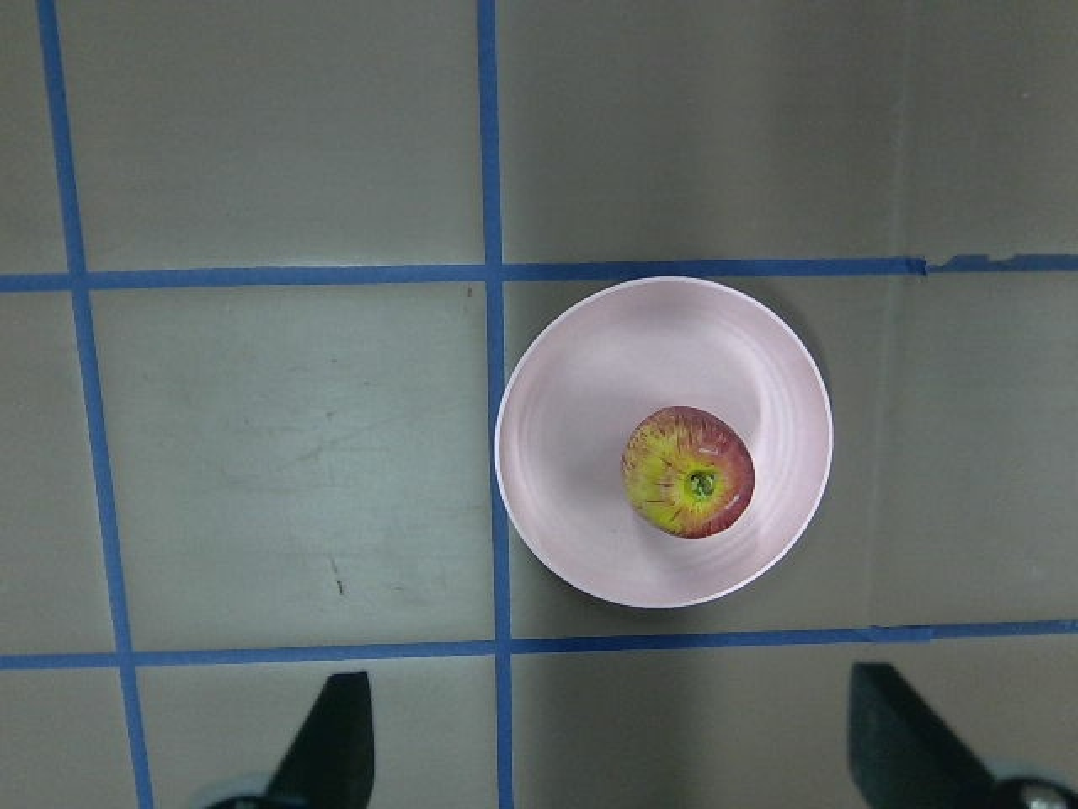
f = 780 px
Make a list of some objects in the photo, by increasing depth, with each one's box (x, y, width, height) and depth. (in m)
1. red yellow apple: [622, 406, 133, 133]; 0.421 m
2. pink plate: [495, 278, 339, 330]; 0.475 m

